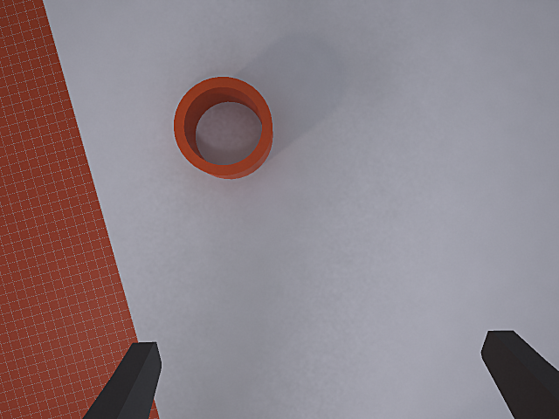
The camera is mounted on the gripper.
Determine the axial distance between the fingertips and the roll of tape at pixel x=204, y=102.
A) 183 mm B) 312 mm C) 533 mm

B

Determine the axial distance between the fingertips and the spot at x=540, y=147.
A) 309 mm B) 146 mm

A

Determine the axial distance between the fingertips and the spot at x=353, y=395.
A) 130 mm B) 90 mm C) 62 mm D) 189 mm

D

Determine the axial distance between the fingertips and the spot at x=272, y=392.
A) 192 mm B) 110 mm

A

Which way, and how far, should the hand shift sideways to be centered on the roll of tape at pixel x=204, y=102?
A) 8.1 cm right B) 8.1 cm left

B

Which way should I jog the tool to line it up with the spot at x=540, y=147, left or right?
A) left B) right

B

